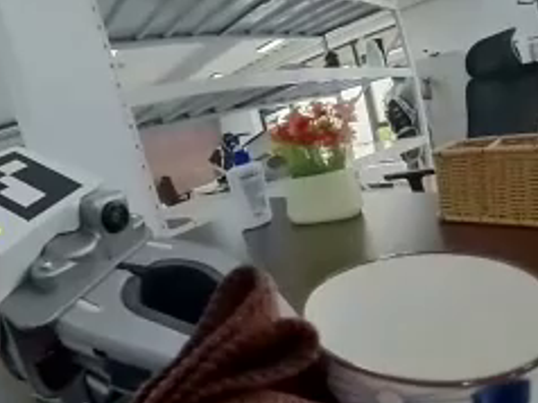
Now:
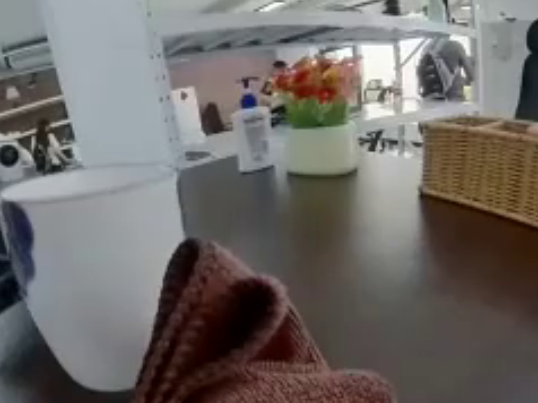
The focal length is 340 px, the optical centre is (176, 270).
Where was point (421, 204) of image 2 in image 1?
[442, 232]
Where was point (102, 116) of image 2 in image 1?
hidden
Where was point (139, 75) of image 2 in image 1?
[114, 147]
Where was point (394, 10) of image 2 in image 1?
[334, 62]
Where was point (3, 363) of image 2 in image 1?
out of view
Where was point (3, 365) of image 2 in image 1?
out of view
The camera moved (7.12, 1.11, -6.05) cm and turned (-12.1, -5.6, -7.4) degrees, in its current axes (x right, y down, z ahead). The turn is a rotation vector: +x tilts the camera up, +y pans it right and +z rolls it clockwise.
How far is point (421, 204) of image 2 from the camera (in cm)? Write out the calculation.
Same point in image 1: (442, 232)
Lens distortion: too large to triangulate
Estimated depth ≈ 36.5 cm
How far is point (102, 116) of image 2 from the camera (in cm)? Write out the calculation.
Same point in image 1: hidden, so can't triangulate
Estimated depth ≈ 82.7 cm
